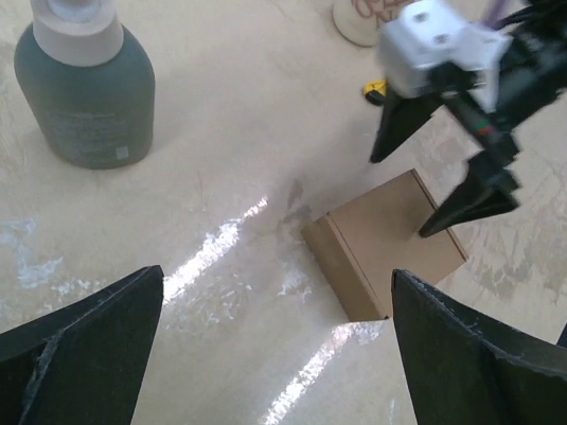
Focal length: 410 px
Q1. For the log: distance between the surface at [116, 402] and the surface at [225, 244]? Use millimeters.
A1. About 270 millimeters

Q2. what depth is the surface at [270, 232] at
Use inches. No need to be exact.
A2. About 16 inches

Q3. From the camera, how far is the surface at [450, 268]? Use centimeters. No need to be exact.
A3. About 37 centimeters

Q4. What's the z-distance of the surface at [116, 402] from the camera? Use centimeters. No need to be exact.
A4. About 11 centimeters

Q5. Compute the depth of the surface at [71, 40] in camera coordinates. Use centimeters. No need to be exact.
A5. About 22 centimeters

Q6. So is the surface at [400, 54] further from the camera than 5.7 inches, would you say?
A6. Yep

